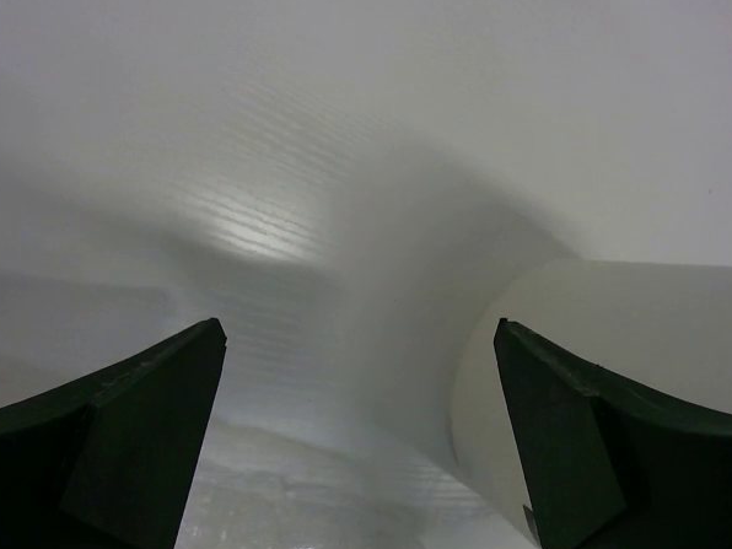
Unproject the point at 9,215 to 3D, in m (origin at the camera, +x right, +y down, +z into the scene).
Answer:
(-0.115, -0.019, 0.157)

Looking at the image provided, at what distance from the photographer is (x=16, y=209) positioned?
0.517 feet

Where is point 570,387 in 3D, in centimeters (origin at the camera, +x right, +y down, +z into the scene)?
(3.9, 2.1, 9.0)

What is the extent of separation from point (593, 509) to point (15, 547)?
0.090 meters

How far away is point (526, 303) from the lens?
0.240m

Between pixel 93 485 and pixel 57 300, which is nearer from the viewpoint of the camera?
pixel 93 485

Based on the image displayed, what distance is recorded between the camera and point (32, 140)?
157mm

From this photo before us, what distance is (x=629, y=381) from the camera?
0.304 feet

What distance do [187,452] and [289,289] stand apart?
0.091 m

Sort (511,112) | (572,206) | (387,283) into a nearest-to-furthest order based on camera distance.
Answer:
(387,283), (511,112), (572,206)

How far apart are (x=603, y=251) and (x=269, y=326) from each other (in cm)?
21.9

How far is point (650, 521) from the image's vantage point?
0.066 m

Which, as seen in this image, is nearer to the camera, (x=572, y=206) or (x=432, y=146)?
(x=432, y=146)

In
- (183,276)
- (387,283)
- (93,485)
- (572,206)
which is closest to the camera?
(93,485)

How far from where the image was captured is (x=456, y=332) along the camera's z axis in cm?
25.2

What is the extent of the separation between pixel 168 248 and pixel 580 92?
0.238m

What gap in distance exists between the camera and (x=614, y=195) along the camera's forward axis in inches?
11.80

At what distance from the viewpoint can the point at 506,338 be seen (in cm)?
13.7

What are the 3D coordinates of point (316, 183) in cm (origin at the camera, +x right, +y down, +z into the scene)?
(-2.1, -3.9, 20.5)

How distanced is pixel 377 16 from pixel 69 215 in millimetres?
147

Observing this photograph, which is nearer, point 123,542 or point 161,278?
point 123,542

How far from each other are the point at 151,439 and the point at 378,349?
0.137 m

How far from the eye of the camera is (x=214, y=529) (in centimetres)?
20.4
